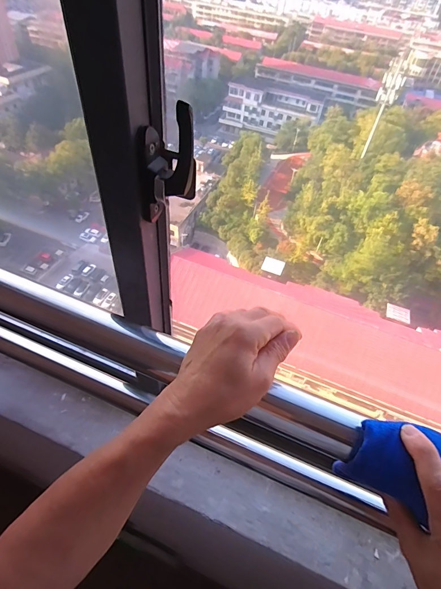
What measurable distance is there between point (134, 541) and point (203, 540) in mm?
237

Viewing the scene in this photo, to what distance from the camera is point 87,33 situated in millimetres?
234

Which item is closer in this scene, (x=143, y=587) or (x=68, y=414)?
(x=68, y=414)

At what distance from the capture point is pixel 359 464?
30.3 cm

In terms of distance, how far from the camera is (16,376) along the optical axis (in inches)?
26.66

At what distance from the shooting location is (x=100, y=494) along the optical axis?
288 millimetres

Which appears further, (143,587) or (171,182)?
(143,587)

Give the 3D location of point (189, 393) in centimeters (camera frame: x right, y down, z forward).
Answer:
(-2.6, 8.4, 28.8)

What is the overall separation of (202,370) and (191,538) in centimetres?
120.8

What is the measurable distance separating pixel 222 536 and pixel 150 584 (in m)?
0.277

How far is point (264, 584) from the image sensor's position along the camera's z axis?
115.5cm

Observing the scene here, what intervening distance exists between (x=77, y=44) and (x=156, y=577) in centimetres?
145.9

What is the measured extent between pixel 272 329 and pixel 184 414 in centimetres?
10.8

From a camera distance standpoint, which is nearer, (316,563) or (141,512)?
(316,563)

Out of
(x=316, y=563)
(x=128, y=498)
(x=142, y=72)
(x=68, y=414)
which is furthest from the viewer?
(x=68, y=414)

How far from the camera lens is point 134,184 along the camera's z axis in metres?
0.303

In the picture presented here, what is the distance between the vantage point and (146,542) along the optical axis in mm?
1170

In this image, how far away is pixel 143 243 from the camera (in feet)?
1.160

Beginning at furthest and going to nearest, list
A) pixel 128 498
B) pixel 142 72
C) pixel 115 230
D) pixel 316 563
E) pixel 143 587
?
pixel 143 587, pixel 316 563, pixel 115 230, pixel 128 498, pixel 142 72

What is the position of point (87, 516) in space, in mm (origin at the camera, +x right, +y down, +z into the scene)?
(-113, 187, 286)

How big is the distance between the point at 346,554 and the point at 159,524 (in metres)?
0.870

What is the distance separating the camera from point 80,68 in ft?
0.816

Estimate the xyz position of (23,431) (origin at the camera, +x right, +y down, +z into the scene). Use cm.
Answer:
(-100.5, 70.0, 172.8)
